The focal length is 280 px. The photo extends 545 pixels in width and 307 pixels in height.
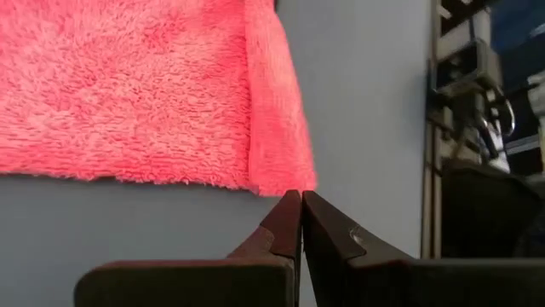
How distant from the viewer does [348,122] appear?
0.739 feet

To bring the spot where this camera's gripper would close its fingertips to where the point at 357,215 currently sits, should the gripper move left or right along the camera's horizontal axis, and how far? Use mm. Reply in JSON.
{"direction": "right", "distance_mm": 49}

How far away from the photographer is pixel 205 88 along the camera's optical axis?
17.0cm

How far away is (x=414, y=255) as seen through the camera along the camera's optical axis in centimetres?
21.0

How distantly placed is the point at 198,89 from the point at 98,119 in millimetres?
57

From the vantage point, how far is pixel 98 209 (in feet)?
0.42

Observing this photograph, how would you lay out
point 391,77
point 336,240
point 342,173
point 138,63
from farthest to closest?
point 391,77
point 342,173
point 138,63
point 336,240

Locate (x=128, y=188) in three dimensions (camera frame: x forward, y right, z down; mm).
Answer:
(136, -73, 16)

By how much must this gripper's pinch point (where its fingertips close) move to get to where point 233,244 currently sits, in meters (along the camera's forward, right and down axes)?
(0.041, -0.033, 0.029)

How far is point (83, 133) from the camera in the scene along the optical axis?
0.436ft

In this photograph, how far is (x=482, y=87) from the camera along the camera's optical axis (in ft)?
0.82

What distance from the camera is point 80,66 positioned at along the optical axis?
0.469 feet

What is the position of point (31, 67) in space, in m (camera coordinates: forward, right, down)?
(0.134, -0.119, -0.043)

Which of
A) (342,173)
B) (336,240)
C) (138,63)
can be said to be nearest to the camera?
(336,240)

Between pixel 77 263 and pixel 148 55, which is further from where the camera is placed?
pixel 148 55

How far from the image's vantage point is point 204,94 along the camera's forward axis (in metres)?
0.17

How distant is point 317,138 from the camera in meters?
0.20

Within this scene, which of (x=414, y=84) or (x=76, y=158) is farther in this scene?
(x=414, y=84)

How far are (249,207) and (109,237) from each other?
72 millimetres

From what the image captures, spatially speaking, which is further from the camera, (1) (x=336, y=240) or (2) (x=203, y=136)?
(2) (x=203, y=136)

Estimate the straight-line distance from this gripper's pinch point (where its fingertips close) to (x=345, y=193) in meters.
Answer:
0.10

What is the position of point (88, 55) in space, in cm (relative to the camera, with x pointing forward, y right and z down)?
(14.6, -10.0, -5.4)

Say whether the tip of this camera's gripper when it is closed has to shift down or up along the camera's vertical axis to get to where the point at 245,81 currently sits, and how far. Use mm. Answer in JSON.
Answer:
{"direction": "up", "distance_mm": 68}

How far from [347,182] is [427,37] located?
25.2cm

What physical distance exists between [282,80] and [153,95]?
76 millimetres

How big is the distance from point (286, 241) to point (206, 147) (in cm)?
10.5

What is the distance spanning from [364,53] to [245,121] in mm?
161
